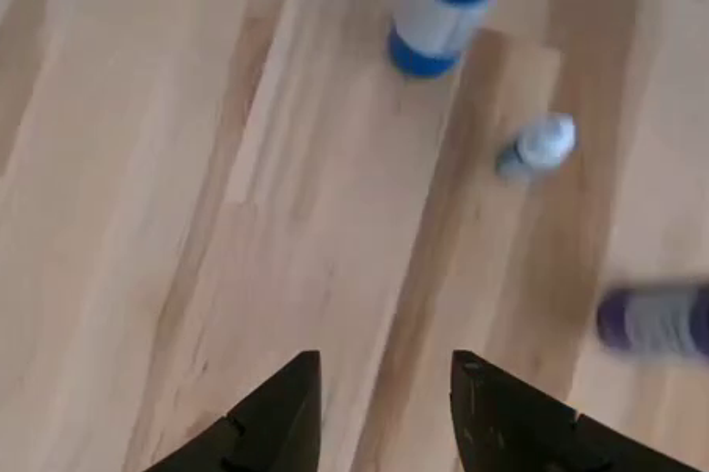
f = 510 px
The segment joining the blue bottle at pixel (429, 36) and the dropper at pixel (537, 145) has a length of 60mm.
A grasp on the dropper at pixel (537, 145) requires a jaw opening of about 21mm.
